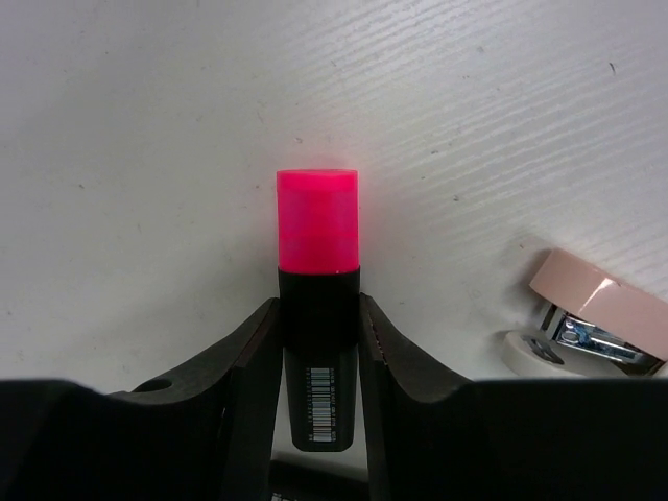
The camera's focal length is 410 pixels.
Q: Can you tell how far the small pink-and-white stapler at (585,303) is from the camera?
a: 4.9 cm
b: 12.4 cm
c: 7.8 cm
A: b
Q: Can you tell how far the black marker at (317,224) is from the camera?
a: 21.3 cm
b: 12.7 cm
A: b
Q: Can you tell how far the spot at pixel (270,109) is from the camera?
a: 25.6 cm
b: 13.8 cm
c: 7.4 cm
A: b
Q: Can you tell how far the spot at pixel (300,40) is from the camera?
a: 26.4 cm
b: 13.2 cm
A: b
